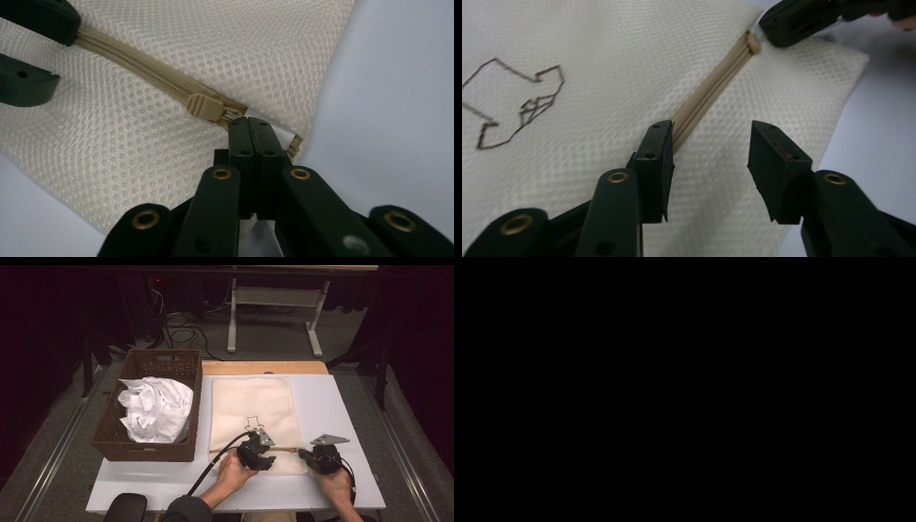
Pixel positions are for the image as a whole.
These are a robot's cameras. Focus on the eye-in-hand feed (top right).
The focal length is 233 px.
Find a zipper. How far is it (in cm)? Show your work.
Pixel: (713, 89)
Edge pixels: (702, 81), (718, 95)
Apparent size = sqrt((718 - 702)^2 + (95 - 81)^2) = 21 px
Actual size: about 1.3 cm
Depth = focal length * actual size / apparent size = 233 * 1.3 / 21 = 14.4 cm
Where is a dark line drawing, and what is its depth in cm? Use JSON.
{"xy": [521, 96], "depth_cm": 14.7}
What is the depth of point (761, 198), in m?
0.11
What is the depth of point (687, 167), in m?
0.10
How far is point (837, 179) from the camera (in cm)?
6.8
